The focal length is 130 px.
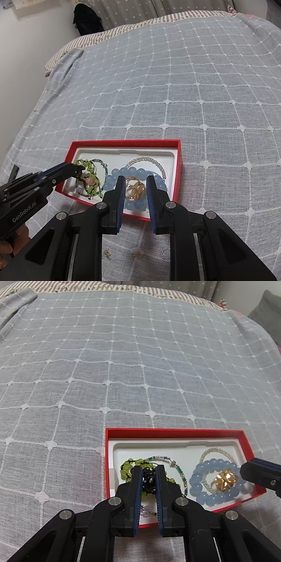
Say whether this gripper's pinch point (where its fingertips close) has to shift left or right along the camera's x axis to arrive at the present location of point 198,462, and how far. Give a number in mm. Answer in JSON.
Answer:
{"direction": "right", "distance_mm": 57}

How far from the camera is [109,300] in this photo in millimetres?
550

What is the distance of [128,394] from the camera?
0.890ft

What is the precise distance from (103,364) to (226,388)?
0.310 meters

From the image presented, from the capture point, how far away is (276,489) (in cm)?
9.0

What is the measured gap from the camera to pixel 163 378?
0.326 metres

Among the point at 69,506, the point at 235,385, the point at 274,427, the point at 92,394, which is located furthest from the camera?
the point at 235,385

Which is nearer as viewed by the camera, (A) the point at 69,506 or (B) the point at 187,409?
(A) the point at 69,506

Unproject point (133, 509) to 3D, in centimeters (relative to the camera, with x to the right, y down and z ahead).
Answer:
(-0.4, 4.5, 7.4)

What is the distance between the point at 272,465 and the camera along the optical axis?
0.118m

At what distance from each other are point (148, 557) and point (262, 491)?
6.00 inches

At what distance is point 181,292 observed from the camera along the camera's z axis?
0.668 metres

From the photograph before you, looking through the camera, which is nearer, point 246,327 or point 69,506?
point 69,506

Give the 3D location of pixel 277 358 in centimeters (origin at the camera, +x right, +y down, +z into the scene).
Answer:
(56.5, -27.5, 43.6)

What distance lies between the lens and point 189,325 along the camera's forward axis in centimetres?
54.8

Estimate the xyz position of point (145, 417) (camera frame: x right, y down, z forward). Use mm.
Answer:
(8, -6, 243)

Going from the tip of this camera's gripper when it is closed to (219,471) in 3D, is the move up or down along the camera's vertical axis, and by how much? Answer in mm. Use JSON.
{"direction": "down", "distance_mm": 20}

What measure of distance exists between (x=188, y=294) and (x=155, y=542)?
1.034m

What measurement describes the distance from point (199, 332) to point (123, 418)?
0.543m

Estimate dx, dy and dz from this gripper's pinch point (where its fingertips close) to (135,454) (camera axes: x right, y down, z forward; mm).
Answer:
(-14, -5, 30)

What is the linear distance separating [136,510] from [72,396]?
22.3cm

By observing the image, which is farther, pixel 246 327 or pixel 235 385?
pixel 246 327

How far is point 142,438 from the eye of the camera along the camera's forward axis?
6.51 inches

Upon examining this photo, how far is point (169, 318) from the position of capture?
0.550 meters

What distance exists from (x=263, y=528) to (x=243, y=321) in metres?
0.852

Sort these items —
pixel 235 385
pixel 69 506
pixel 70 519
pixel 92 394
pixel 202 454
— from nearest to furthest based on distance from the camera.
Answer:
1. pixel 70 519
2. pixel 69 506
3. pixel 202 454
4. pixel 92 394
5. pixel 235 385

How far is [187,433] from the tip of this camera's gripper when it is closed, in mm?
66
